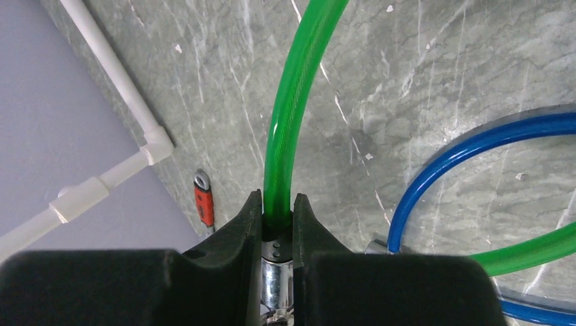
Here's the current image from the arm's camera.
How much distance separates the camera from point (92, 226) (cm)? About 56.2 cm.
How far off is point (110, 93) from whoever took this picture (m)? About 0.552 m.
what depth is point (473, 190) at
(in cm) About 22.5 cm.
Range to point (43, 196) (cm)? About 51.8 cm.
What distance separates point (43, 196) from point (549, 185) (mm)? About 695 mm.
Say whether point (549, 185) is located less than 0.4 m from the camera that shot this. Yes.
